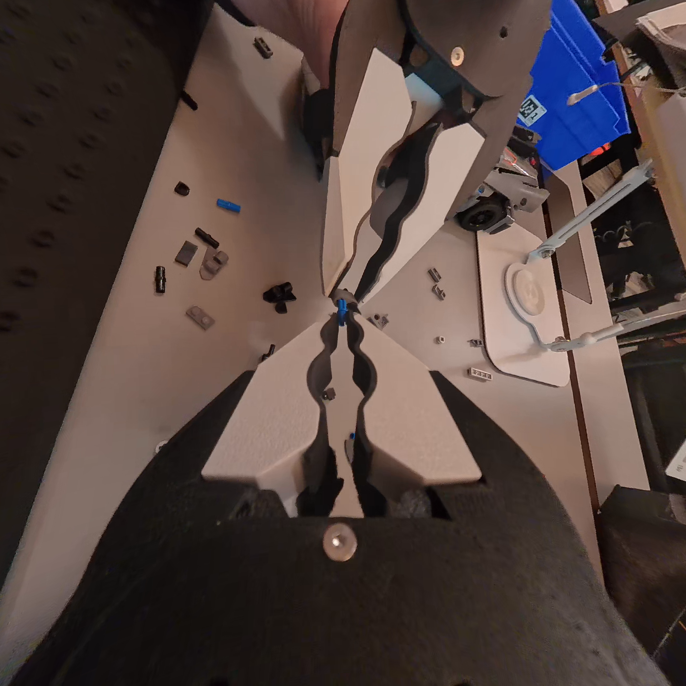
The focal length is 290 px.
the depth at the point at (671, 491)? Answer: About 886 mm.
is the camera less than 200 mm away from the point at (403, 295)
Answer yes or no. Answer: No.
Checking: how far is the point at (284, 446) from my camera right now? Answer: About 70 mm.
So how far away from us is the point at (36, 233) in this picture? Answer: About 139 mm.
